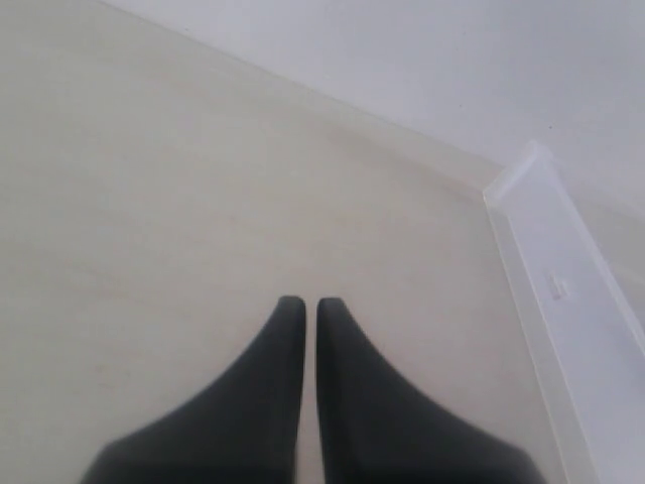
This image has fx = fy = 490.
Which one is closer up, point <361, 370> or point <62, 438>?
(1) point <62, 438>
(2) point <361, 370>
(2)
How far off is the bare table at pixel <151, 203> from whoever took this picture?
(1) 0.50 metres
(2) 0.31 metres
(2)
Can you tell if point <268, 386> is closer to the camera than point <444, 52>?
(1) No
(2) Yes
(2)
checking depth order, point <27, 419> or point <542, 222> nearer the camera?
(1) point <542, 222>
(2) point <27, 419>
(2)
